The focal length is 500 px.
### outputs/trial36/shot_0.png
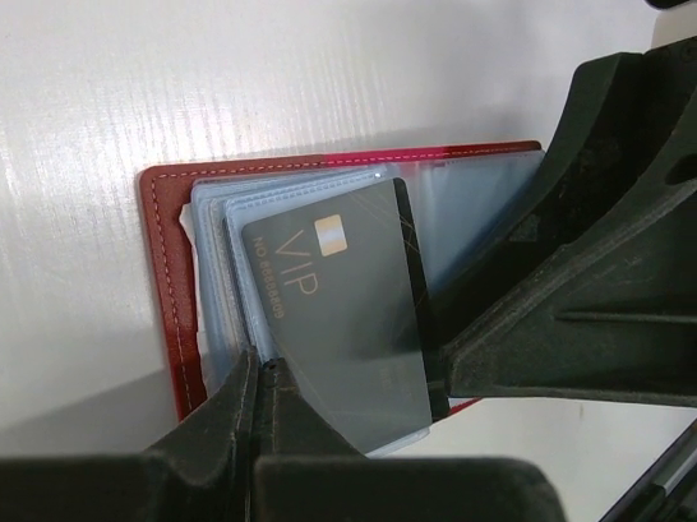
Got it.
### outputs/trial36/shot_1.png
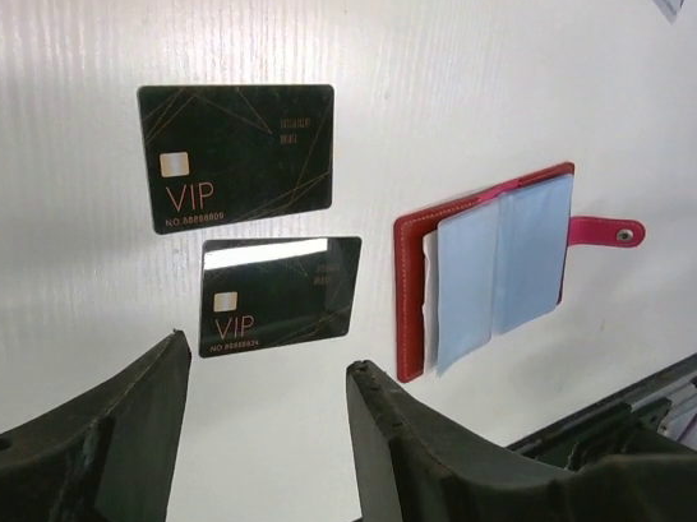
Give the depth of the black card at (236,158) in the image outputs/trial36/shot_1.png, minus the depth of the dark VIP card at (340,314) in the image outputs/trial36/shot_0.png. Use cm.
4.8 cm
